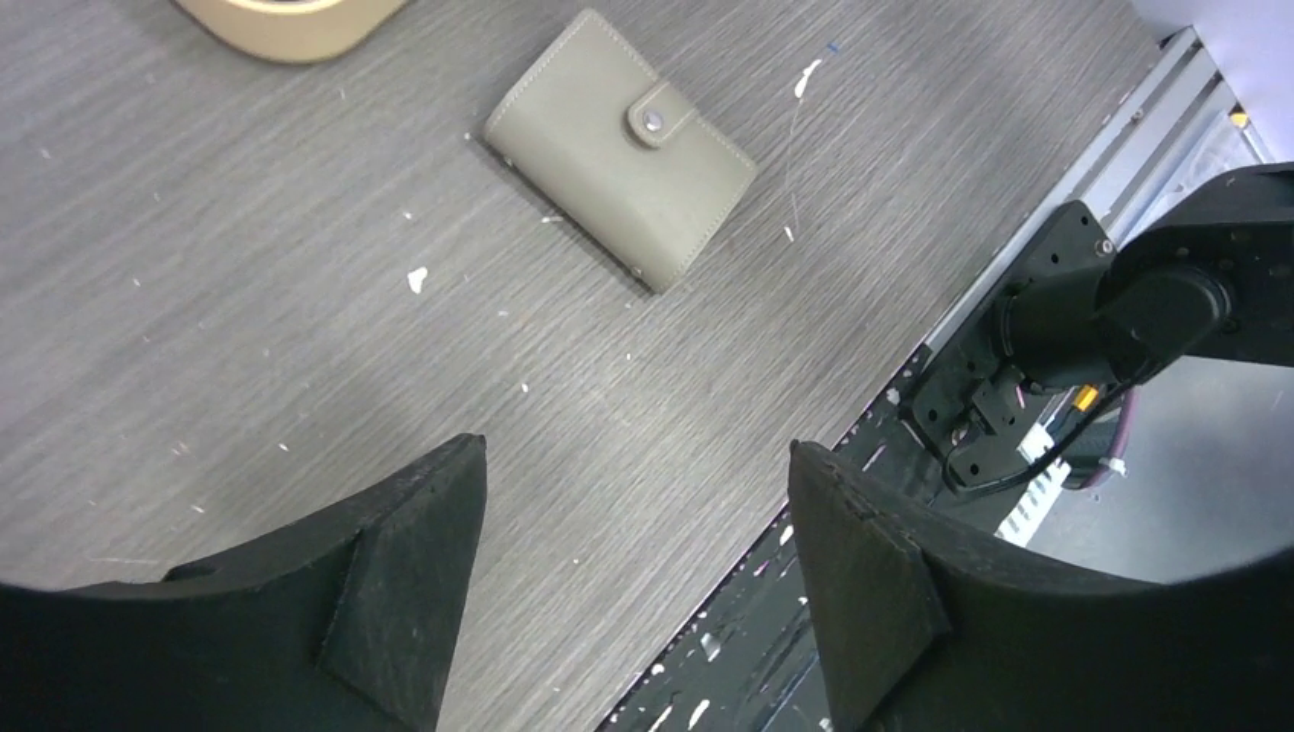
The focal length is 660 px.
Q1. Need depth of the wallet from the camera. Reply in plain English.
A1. Along the camera's viewing axis, the wallet is 0.277 m out.

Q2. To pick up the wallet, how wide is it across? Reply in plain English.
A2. The true width of the wallet is 0.102 m.

